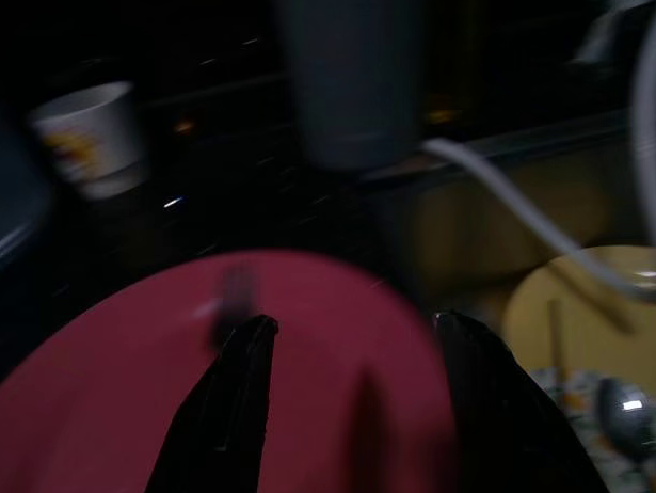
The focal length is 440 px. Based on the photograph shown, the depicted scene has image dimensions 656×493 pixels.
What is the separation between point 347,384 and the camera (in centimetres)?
19.8

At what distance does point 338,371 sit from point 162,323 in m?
0.11

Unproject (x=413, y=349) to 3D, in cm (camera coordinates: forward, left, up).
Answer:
(19.5, -3.8, -4.6)

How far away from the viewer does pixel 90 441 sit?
198 millimetres

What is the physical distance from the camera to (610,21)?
0.37 metres

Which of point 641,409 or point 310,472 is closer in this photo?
point 310,472

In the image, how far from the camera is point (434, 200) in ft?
1.25

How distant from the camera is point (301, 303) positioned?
23.7 centimetres

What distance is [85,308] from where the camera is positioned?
271 millimetres

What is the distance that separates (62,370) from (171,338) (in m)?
0.06

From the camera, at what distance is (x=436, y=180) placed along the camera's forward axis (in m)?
0.38

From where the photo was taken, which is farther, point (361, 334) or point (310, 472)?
point (361, 334)

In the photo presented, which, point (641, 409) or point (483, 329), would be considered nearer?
point (483, 329)

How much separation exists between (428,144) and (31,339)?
32.0cm

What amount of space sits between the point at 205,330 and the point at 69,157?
0.22 metres

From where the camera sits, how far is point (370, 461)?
169 millimetres

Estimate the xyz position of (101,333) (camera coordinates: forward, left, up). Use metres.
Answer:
(0.241, 0.126, -0.049)

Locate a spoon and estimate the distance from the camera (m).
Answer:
(623, 400), 0.365 m
